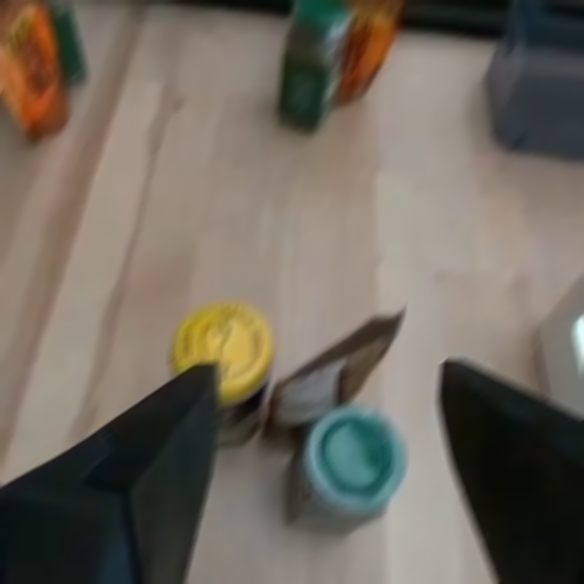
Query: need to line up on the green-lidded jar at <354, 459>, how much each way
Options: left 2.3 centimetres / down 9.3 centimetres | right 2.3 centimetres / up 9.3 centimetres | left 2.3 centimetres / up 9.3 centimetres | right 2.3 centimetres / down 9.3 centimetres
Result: right 2.3 centimetres / down 9.3 centimetres
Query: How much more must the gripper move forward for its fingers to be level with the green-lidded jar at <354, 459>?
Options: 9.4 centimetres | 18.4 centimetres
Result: 9.4 centimetres
